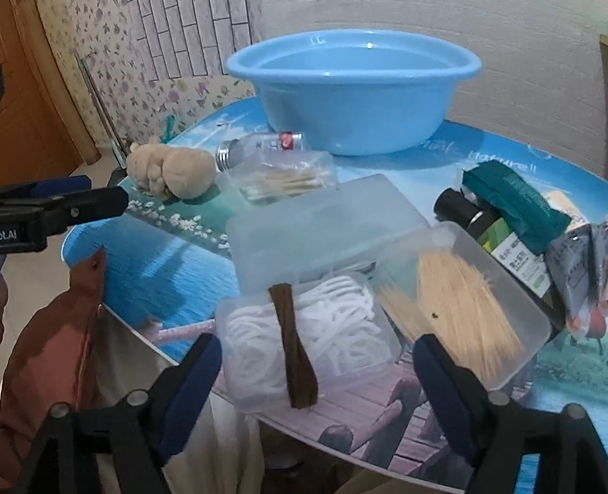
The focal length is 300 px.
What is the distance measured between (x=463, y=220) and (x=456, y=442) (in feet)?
0.49

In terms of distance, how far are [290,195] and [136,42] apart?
4.162 ft

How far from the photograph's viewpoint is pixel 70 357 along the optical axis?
0.455ft

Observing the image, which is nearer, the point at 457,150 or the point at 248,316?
the point at 248,316

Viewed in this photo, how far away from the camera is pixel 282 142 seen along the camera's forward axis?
0.767 ft

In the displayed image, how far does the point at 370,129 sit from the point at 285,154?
7.1 centimetres

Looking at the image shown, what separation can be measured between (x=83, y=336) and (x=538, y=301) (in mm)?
276

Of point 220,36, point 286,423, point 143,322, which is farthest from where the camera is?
point 220,36

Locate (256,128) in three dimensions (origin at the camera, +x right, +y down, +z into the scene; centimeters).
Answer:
(-5.7, -14.1, 33.7)

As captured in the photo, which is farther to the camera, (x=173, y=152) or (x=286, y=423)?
(x=173, y=152)

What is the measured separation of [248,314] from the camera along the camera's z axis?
0.14 m

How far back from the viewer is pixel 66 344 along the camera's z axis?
0.479ft

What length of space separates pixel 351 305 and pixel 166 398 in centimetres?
9.2

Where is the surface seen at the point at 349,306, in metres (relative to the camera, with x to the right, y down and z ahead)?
(0.021, 0.028, 0.137)

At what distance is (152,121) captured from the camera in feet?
4.07

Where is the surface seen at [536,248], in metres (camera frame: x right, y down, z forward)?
(0.143, 0.000, 0.145)

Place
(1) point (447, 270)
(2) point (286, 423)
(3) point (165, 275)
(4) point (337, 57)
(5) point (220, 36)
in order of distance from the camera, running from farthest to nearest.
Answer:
(5) point (220, 36) > (4) point (337, 57) > (3) point (165, 275) > (1) point (447, 270) > (2) point (286, 423)

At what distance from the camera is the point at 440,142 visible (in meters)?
0.28

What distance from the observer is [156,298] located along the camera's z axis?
0.19 m

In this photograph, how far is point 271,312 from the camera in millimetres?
134

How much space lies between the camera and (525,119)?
0.57m

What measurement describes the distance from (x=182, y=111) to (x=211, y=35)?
0.41 metres

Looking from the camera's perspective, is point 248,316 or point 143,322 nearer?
point 248,316
